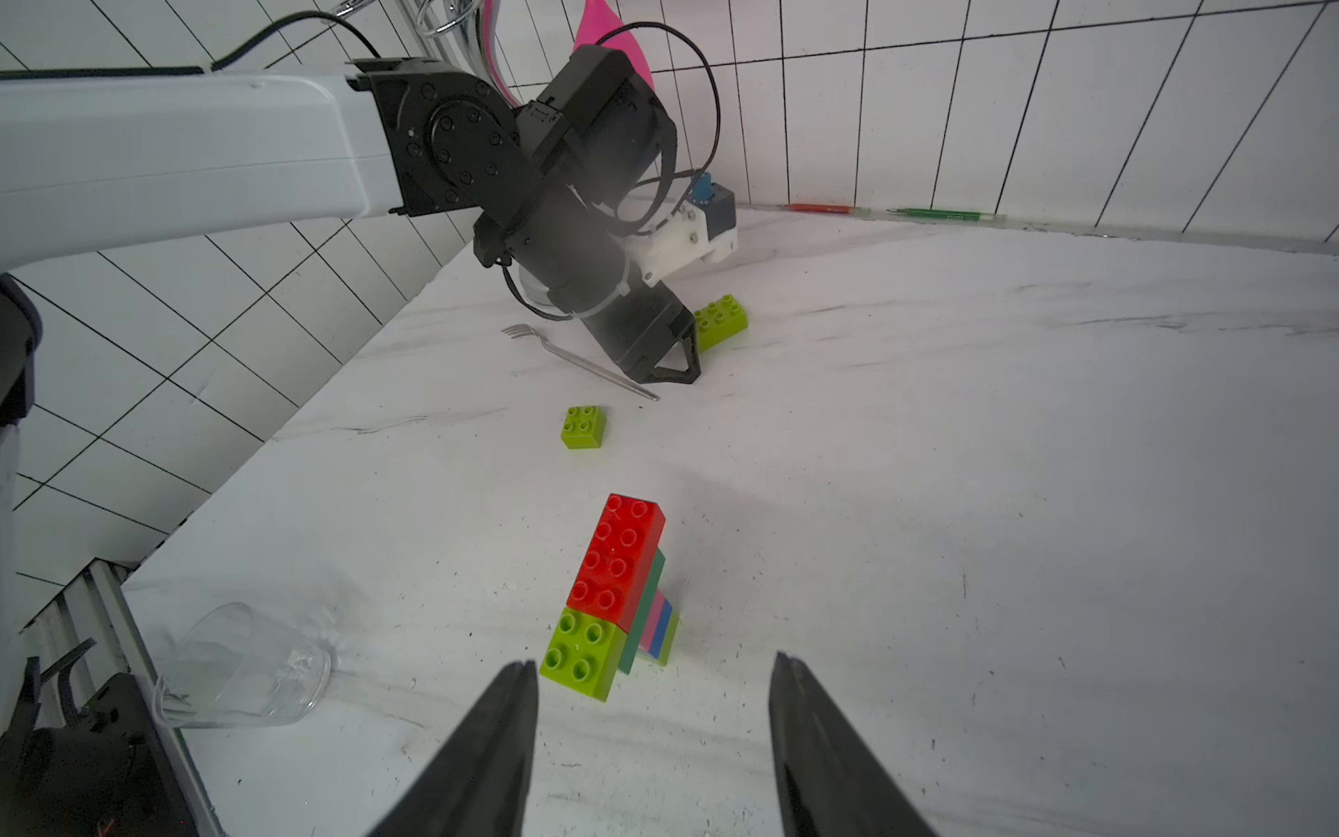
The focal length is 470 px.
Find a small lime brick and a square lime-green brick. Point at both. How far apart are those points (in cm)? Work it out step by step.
Small lime brick: pixel (722, 318), depth ≈ 44.3 cm
Square lime-green brick: pixel (588, 643), depth ≈ 22.7 cm
Offset in the image plane ≈ 21.4 cm
Depth offset = 44.3 - 22.7 = 21.6 cm
Distance = √(offset in the image plane² + depth offset²) = √(21.4² + 21.6²) = 30.4 cm
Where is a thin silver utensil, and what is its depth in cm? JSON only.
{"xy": [518, 329], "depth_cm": 55.6}
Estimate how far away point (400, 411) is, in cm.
53.5
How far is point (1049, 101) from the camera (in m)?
0.377
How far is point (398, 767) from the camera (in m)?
0.316
